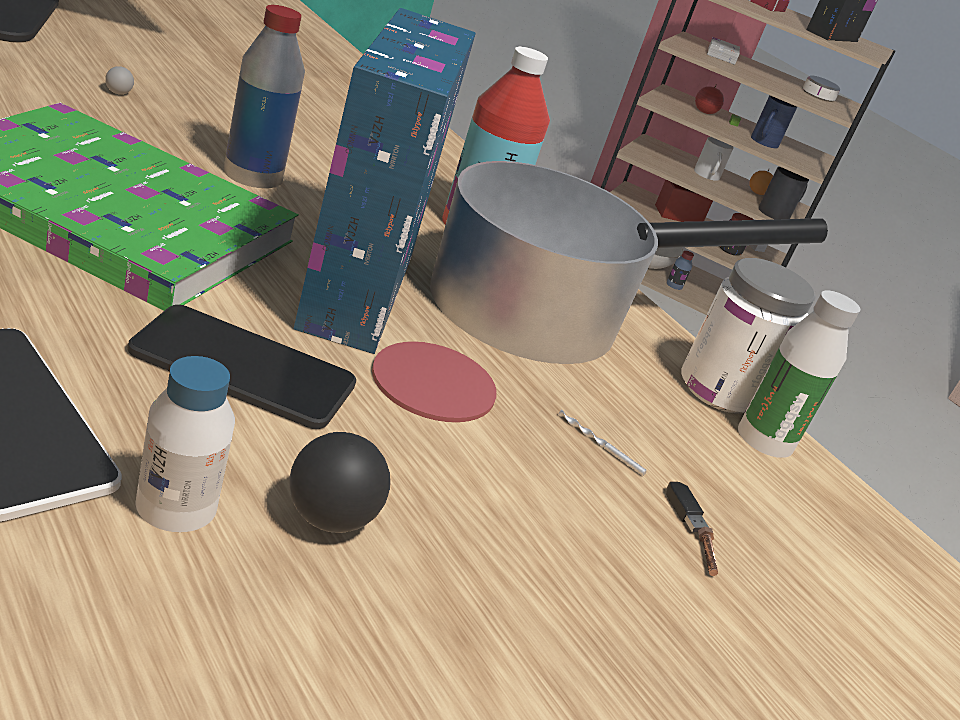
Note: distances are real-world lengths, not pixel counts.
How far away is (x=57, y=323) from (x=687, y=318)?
2180 millimetres

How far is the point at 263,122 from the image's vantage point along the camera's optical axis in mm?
897

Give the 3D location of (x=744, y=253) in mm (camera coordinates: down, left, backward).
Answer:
(-283, -704, -2761)

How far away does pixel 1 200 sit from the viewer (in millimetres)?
744

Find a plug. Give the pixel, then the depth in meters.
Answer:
(686,505), 0.698 meters

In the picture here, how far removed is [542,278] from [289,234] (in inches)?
8.82

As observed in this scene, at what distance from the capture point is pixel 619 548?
656 mm

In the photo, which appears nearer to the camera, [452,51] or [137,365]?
[137,365]

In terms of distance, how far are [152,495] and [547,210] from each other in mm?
489

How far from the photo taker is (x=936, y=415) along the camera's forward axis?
2.65 metres

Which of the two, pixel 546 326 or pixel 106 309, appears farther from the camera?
pixel 546 326

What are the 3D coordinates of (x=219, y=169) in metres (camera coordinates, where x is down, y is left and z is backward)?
(-0.172, 0.236, -0.939)

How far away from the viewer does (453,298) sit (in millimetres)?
826

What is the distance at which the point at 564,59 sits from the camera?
4.49 metres

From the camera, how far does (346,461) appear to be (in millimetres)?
564

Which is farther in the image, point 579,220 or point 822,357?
point 579,220

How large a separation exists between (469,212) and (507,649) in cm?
35.9

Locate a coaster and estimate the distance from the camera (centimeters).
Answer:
(434,381), 74.6 centimeters

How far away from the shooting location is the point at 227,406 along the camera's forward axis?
54.2cm
